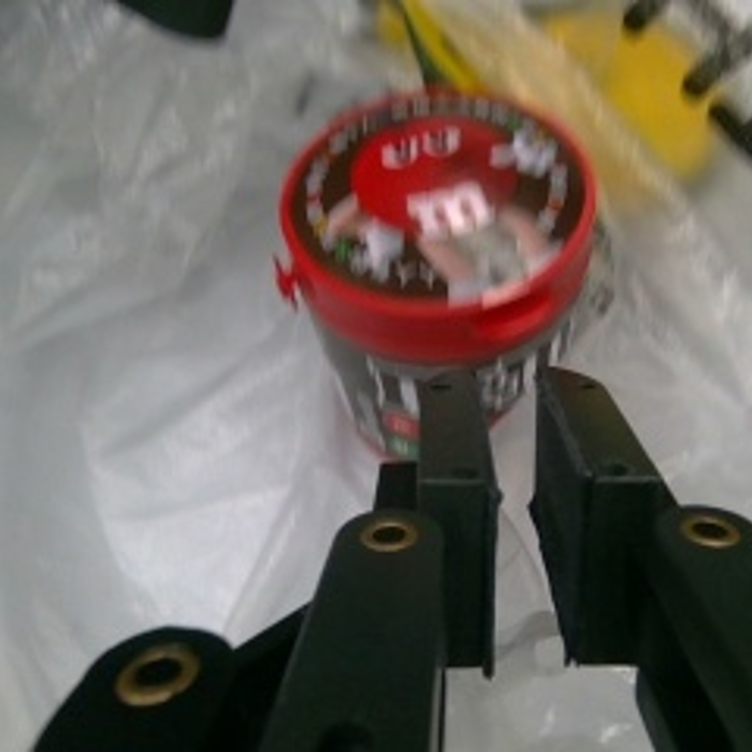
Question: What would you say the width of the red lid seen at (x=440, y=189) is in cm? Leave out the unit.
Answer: 6.0

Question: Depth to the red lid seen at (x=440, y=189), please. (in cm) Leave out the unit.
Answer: 13.3

